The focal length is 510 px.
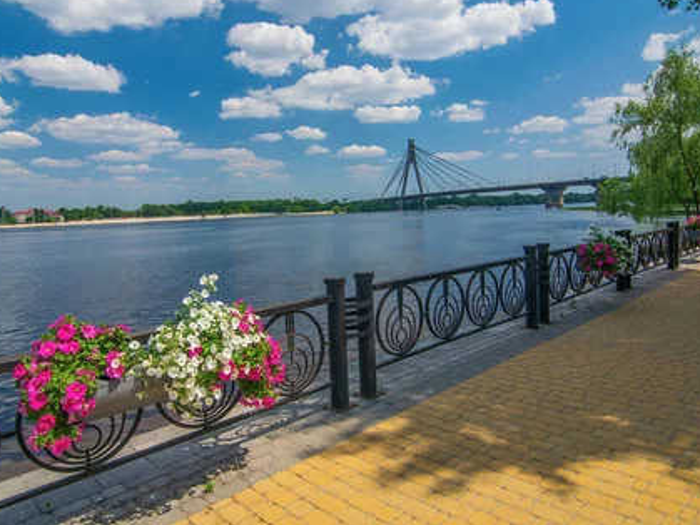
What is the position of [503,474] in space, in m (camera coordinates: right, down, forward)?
(1.03, 1.41, 3.46)

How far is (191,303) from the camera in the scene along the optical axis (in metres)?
3.46

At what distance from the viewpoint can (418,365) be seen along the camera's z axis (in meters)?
5.87

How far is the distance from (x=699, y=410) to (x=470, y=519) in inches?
102

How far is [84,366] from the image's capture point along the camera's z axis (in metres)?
2.90

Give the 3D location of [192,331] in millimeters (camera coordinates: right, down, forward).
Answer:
(-996, 436, 3260)

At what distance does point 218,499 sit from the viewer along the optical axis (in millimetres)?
3328

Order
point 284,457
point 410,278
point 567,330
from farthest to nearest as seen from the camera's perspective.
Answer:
point 567,330 → point 410,278 → point 284,457

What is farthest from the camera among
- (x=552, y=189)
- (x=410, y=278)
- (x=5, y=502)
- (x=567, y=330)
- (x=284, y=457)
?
(x=552, y=189)

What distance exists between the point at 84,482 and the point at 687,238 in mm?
15859

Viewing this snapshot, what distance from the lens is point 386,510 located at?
3133 millimetres

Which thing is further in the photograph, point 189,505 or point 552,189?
point 552,189

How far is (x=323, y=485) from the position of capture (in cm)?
345

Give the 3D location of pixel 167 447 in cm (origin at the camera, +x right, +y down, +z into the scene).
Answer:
(-128, 129, 365)

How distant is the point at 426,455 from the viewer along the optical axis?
376 cm

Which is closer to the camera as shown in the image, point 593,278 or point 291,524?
point 291,524

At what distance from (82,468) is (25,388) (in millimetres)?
858

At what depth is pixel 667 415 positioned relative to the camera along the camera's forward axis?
424cm

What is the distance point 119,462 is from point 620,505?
10.3 feet

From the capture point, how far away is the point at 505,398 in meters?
4.75

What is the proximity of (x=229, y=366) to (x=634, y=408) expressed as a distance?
3453 mm

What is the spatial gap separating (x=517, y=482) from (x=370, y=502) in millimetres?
970

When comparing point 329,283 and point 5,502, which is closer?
point 5,502
